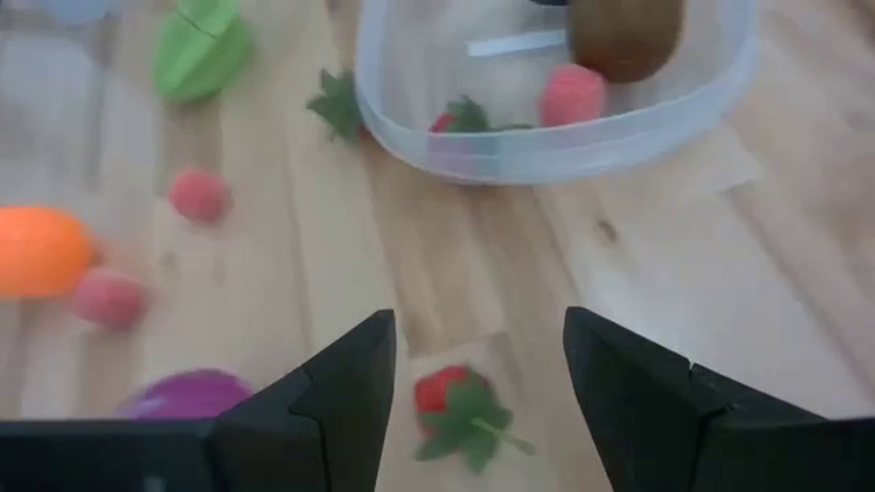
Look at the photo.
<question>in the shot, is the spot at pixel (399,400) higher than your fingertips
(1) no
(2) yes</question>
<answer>1</answer>
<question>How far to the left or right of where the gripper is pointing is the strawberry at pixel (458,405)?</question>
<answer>Left by 4 mm.</answer>
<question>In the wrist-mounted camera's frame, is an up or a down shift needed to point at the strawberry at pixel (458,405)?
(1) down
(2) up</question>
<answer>1</answer>
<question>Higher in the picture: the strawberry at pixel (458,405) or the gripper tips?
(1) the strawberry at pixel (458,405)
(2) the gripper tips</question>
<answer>2</answer>
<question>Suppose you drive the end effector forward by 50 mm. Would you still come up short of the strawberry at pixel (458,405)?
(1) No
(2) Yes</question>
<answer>1</answer>
